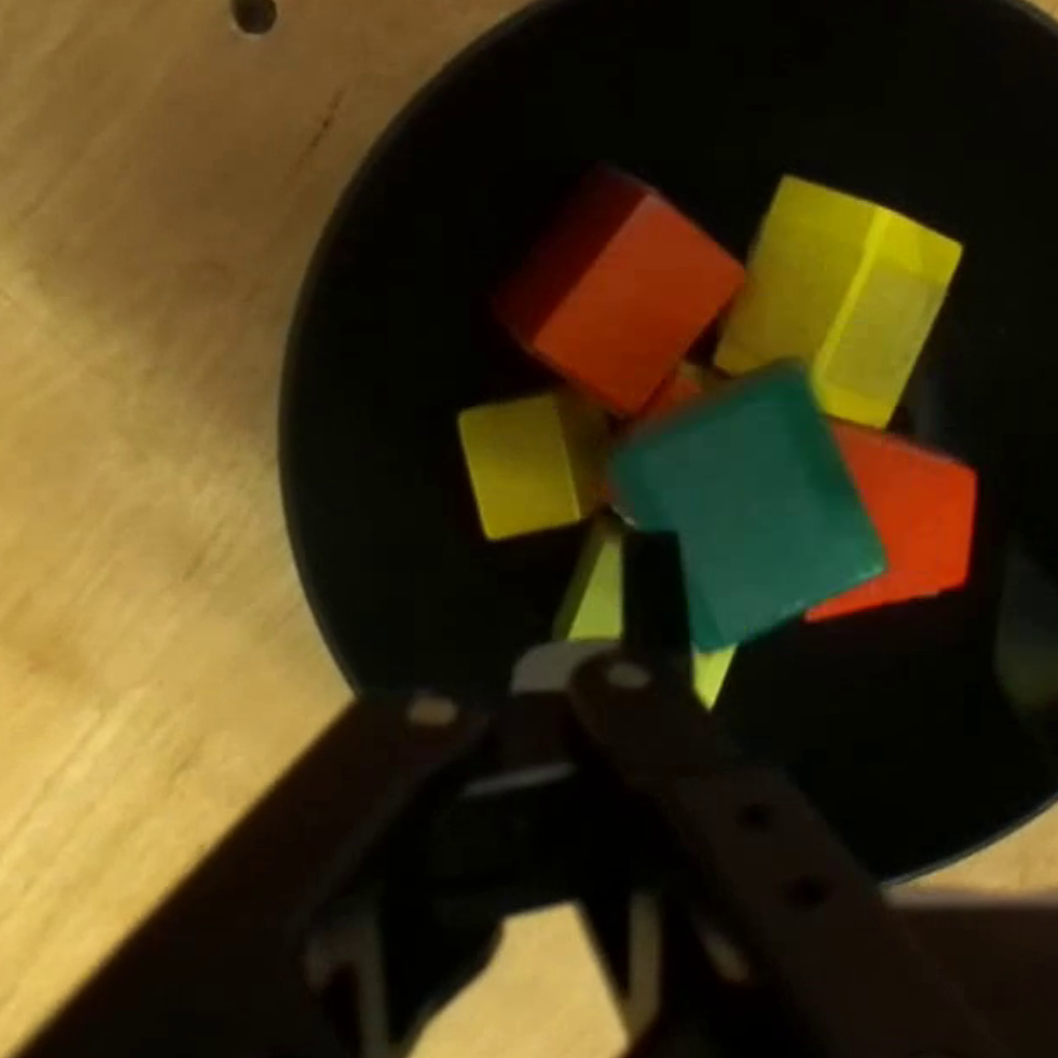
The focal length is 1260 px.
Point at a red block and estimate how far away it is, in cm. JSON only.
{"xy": [923, 518], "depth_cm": 24.6}
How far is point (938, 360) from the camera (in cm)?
26.9
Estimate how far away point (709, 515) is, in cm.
22.4
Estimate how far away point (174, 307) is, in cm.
27.1
